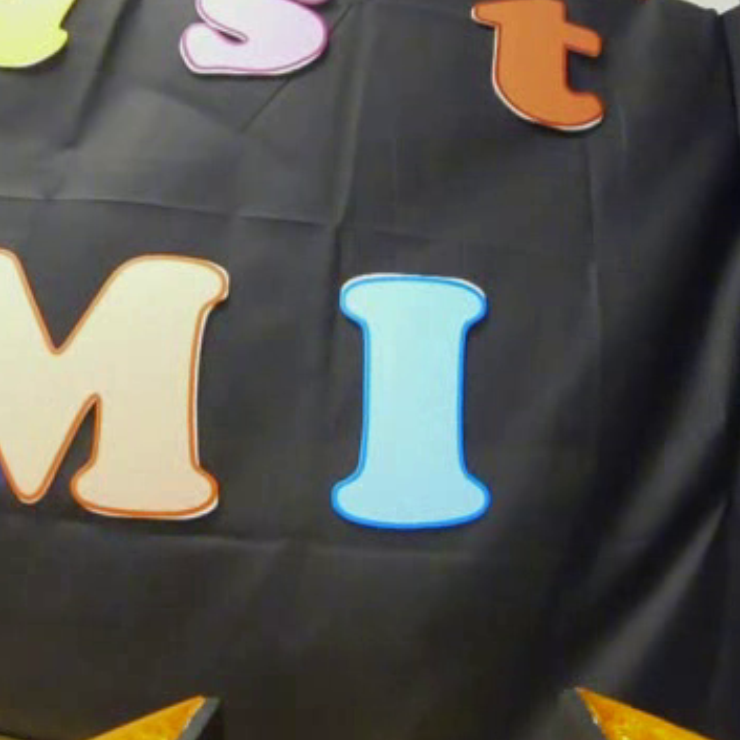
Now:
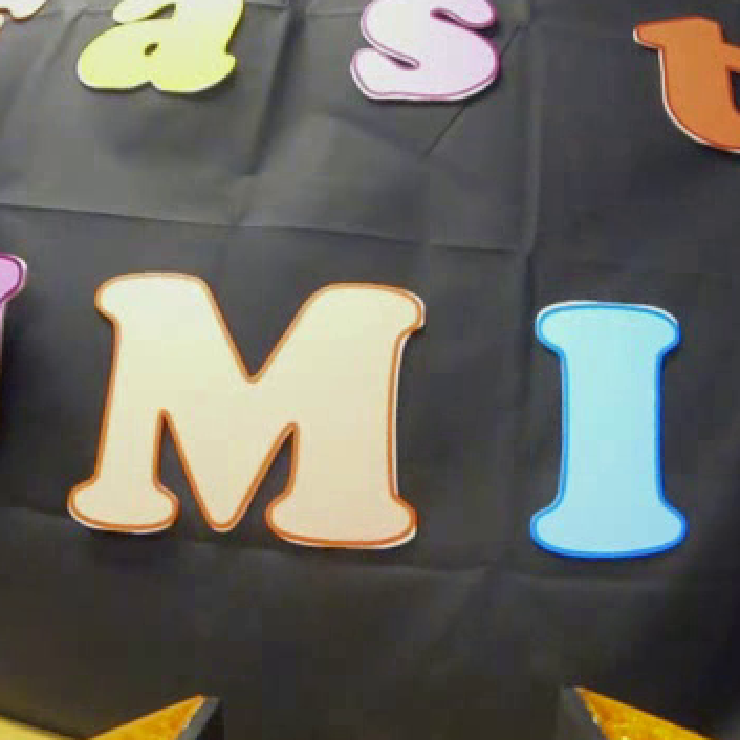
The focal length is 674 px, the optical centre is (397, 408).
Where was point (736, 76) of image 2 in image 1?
[573, 55]
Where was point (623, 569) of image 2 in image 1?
[426, 540]
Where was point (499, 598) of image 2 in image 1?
[303, 569]
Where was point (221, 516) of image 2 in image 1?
[28, 488]
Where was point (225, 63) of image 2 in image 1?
[57, 39]
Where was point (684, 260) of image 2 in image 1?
[497, 235]
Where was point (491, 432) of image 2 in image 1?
[294, 403]
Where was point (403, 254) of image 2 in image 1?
[212, 226]
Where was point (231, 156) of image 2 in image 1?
[53, 130]
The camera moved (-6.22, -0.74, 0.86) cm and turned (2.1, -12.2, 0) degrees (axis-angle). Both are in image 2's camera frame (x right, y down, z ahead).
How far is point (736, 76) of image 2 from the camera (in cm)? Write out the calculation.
In image 1: (573, 55)
Lens distortion: too large to triangulate
Estimated depth ≈ 81.3 cm
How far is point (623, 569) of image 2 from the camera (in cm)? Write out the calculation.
In image 1: (426, 540)
Lens distortion: too large to triangulate
Estimated depth ≈ 69.3 cm
